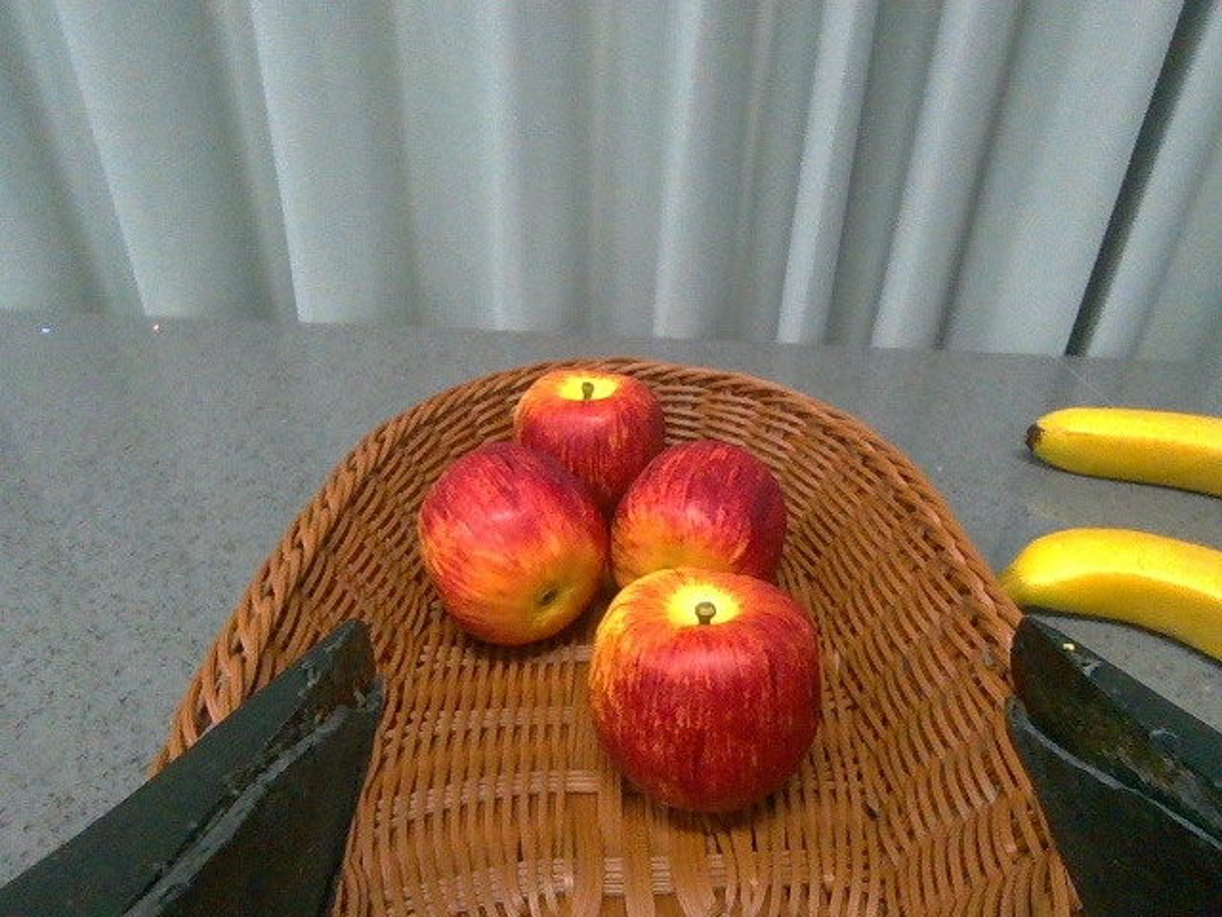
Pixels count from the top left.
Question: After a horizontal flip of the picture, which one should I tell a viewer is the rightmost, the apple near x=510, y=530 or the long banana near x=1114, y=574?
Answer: the apple

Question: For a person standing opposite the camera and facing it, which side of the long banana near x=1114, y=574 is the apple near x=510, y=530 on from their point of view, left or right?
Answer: right

